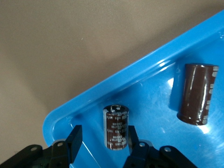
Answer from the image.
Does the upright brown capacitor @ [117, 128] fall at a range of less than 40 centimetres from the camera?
Yes.

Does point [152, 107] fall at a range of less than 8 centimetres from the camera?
No.

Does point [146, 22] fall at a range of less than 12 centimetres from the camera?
No.

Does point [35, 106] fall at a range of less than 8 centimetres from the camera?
No.

